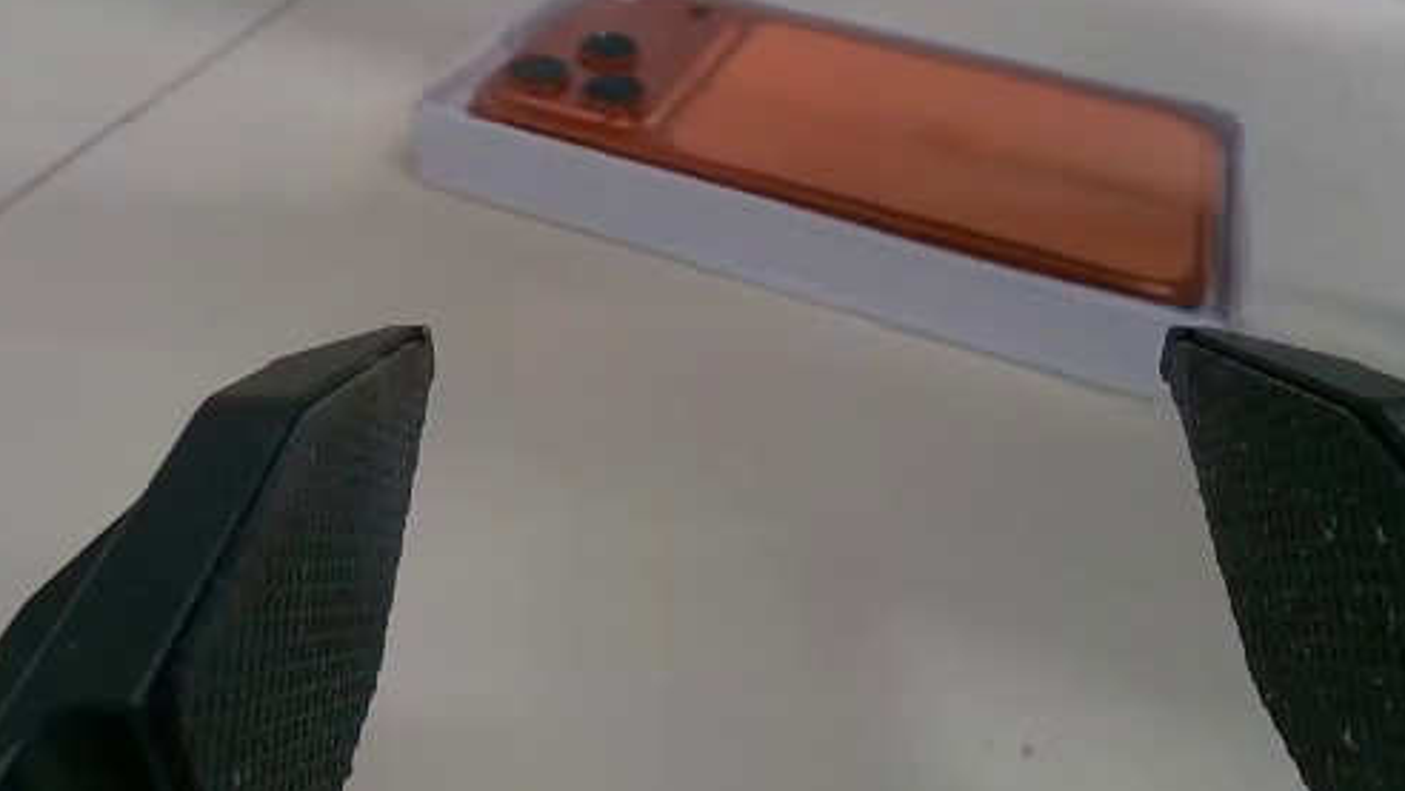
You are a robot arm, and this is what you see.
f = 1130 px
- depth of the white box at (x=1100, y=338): 0.215 meters.
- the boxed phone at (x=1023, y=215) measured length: 0.176 meters.
